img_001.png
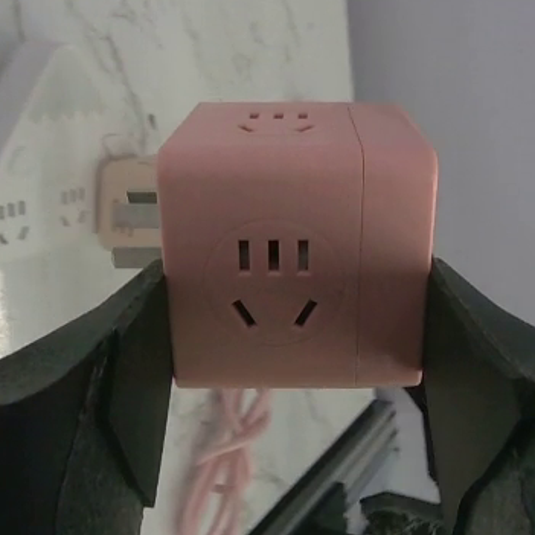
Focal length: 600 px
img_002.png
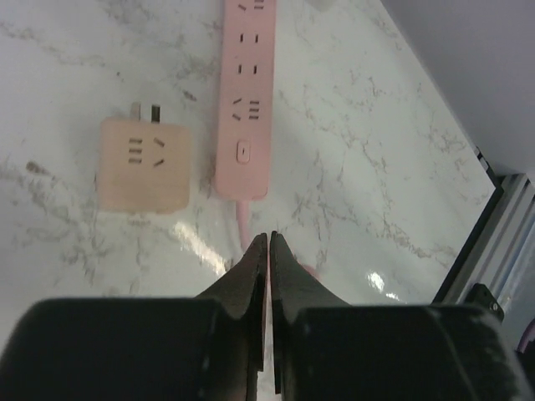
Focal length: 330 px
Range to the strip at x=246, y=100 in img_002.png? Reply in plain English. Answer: The z-distance from the camera to the strip at x=246, y=100 in img_002.png is 27.6 cm.
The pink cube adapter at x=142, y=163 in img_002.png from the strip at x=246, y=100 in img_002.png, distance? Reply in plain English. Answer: The straight-line distance between the pink cube adapter at x=142, y=163 in img_002.png and the strip at x=246, y=100 in img_002.png is 11.0 cm.
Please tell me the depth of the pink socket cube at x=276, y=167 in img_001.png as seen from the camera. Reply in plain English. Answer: Relative to the camera, the pink socket cube at x=276, y=167 in img_001.png sits at a depth of 12.0 cm.
